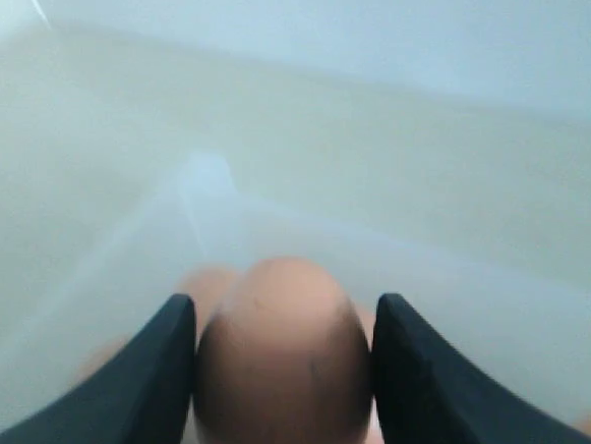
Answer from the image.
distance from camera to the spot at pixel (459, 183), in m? 0.316 metres.
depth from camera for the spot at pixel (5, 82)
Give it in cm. 59.9 centimetres.
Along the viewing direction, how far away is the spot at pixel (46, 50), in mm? 660 millimetres.
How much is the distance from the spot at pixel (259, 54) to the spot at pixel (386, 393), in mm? 411 millimetres.
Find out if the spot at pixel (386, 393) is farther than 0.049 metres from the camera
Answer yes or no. Yes.
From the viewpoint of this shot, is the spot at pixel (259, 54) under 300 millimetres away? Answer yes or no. No.
